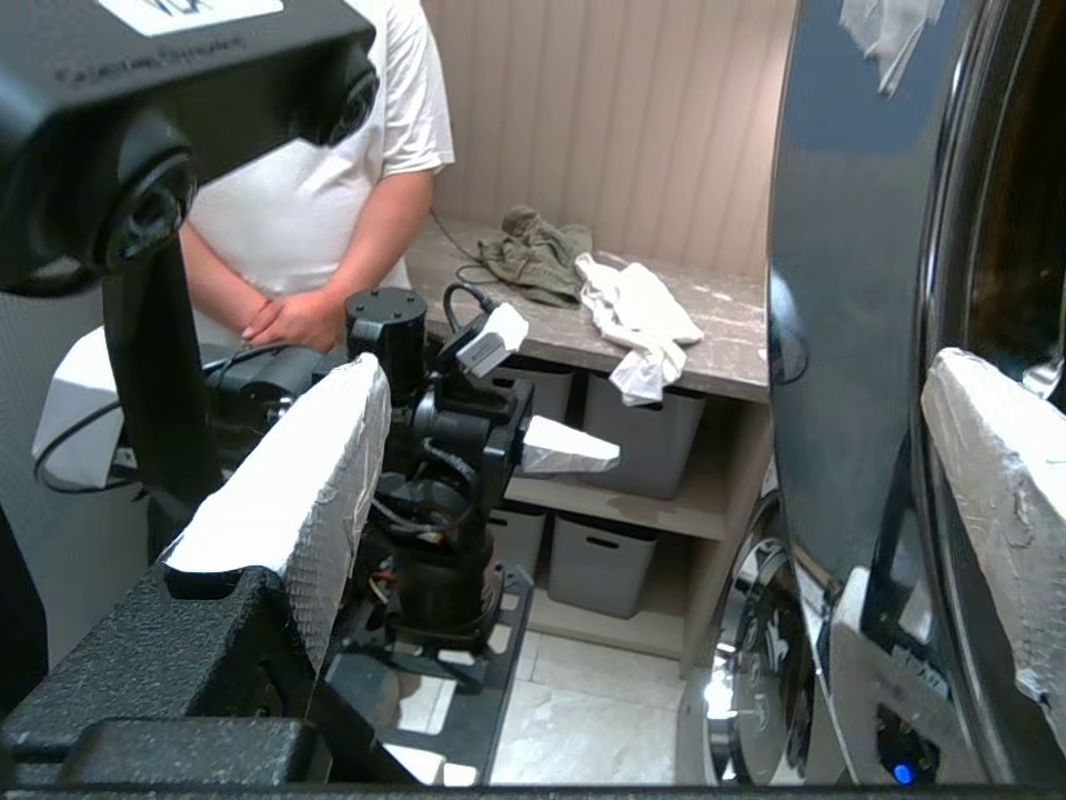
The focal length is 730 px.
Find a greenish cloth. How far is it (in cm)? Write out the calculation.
Pixel: (530, 259)
Opposite edges: (522, 292), (546, 220)
Span in pixels = √((546 − 522)² + (292 − 220)²) = 76 px
Physical span ≈ 15.5 cm
Depth = focal length × physical span ÷ span in pixels = 730 × 15.5 ÷ 76 = 148.9 cm
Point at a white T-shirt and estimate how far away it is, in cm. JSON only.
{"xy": [272, 218], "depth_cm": 102.9}
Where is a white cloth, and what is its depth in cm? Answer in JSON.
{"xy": [637, 315], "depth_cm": 135.2}
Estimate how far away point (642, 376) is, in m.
1.253
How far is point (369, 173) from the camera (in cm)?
109.5
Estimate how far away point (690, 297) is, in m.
1.532
